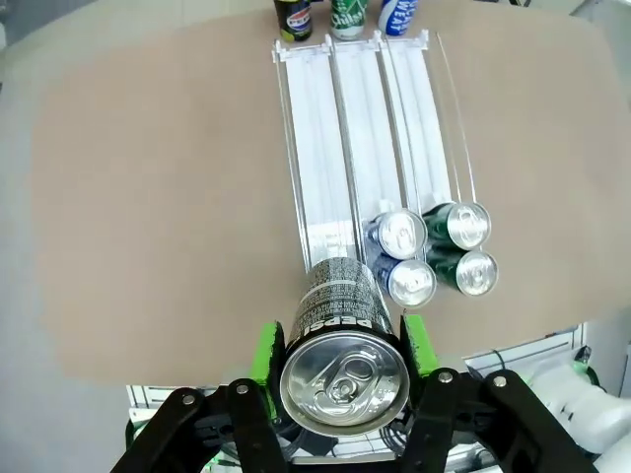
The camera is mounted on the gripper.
Operator: Depth-wise, the point at (617, 322) or the point at (45, 241): which comes first?
Robot: the point at (45, 241)
Operator: Depth-wise, the point at (529, 398) or the point at (248, 119): which comes first?
Robot: the point at (529, 398)
Operator: Depth-wise, the point at (438, 413) or the point at (490, 187): which comes first?
Robot: the point at (438, 413)
Operator: The point at (490, 187) is how far from the point at (617, 322)?
Robot: Close to 172 centimeters.
Operator: how far away is the point at (463, 20) from the camera in this shot
Robot: It's roughly 49 centimeters from the lens.
Operator: Say how far the point at (248, 119) is from the point at (463, 20).
Robot: I get 40 centimeters.
Operator: If you measured straight from the point at (438, 413) to the point at (529, 398) with a ruler, what would you get?
Robot: About 3 centimeters, straight-line.
